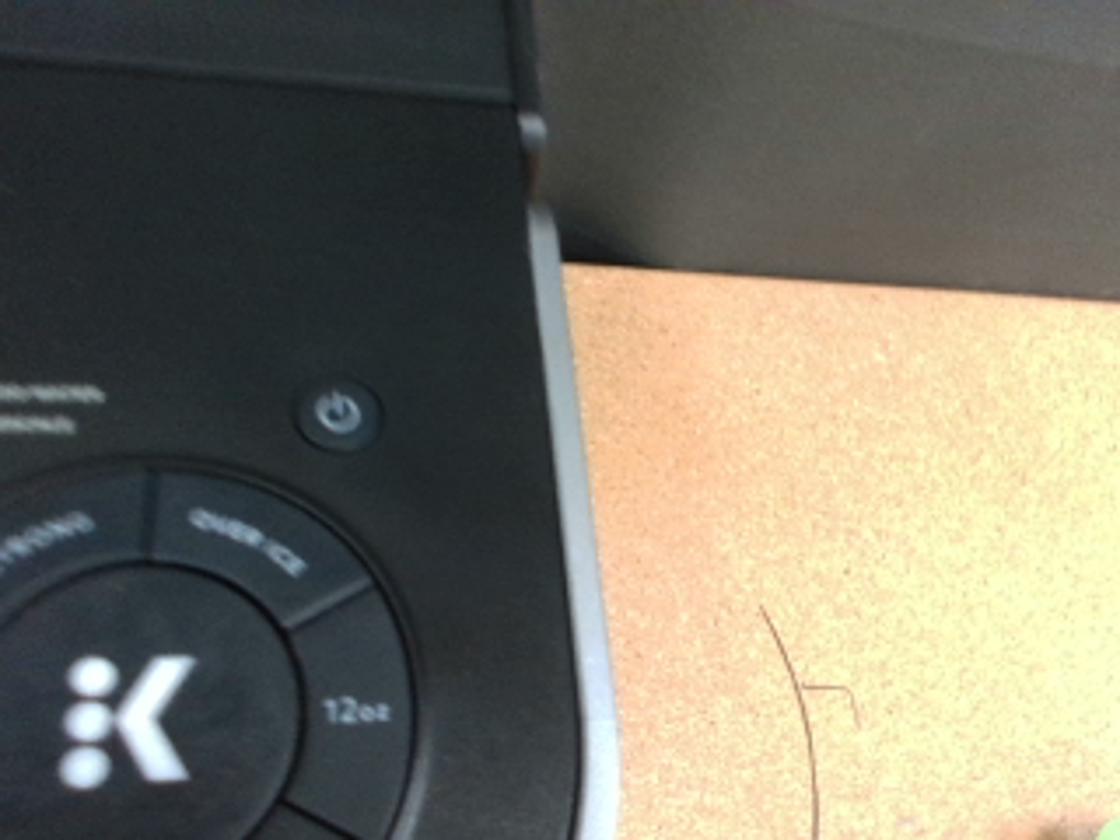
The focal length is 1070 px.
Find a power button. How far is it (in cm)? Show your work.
Position in the image: (341, 411)
Edge pixels: (299, 416), (379, 416)
Span in the image = 379 − 299 = 80 px
Real span ≈ 1.1 cm
Distance = focal length × real span / span in the image = 1070 × 1.1 / 80 = 14.7 cm
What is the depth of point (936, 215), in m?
0.54
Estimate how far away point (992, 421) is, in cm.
57.3
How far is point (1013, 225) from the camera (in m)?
0.55
